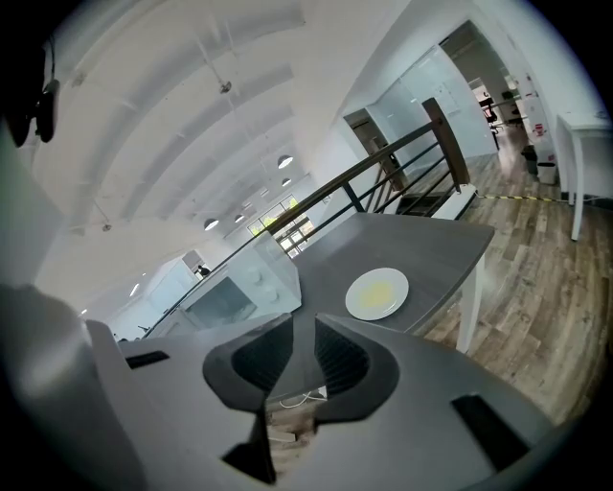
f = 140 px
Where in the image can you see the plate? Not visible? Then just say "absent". (375, 292)
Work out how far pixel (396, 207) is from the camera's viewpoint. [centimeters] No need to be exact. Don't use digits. two hundred sixty-three centimetres
